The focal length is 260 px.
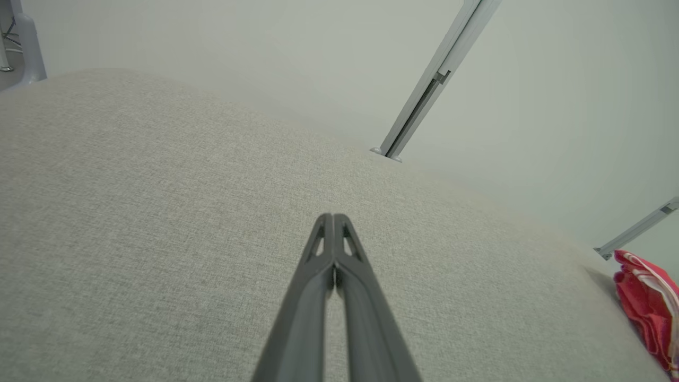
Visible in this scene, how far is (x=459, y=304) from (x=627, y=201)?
1.140 meters

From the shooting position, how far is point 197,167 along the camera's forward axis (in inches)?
9.68

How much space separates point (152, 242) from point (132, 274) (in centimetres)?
2.6

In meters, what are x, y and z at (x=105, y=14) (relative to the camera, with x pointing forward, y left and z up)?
(0.579, 0.572, 0.454)

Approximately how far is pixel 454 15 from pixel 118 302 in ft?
2.516

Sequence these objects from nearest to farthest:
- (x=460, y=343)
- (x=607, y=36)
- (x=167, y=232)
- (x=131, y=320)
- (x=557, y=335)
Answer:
(x=131, y=320) < (x=167, y=232) < (x=460, y=343) < (x=557, y=335) < (x=607, y=36)

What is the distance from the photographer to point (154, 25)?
0.598m

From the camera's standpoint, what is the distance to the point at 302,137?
38.3cm

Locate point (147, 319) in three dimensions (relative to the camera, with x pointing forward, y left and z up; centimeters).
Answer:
(14.7, 11.4, -6.9)

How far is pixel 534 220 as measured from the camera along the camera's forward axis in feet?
1.773

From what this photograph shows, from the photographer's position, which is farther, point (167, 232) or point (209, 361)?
point (167, 232)

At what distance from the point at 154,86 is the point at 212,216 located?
25.9 cm

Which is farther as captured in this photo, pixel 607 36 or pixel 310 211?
pixel 607 36

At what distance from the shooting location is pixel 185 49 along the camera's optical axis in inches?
24.94

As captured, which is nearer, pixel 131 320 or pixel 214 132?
pixel 131 320

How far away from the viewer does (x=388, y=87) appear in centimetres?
69.0

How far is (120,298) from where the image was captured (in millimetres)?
148

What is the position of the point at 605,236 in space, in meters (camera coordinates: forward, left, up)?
(1.011, -1.074, -0.141)

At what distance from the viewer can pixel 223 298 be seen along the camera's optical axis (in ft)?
0.561

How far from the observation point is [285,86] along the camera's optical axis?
2.267 feet

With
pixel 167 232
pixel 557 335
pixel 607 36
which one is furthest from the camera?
pixel 607 36

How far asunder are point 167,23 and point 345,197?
67.0cm

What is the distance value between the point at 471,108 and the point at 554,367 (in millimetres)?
654
